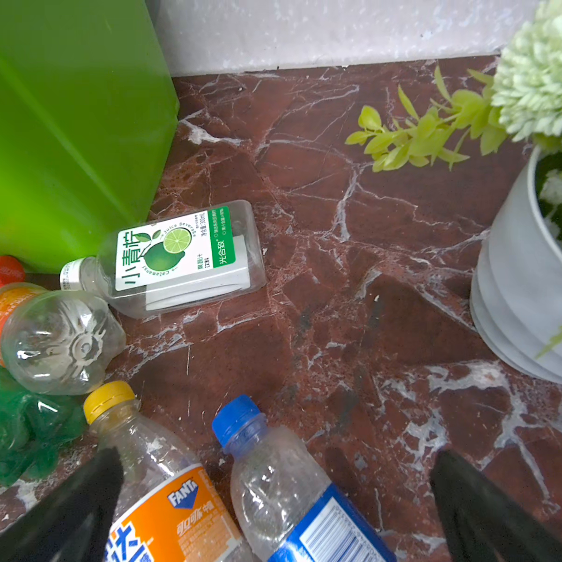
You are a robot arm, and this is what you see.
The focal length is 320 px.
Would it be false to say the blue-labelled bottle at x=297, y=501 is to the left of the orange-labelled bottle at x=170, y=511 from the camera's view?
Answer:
yes
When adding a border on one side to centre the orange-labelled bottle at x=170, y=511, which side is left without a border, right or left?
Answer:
right
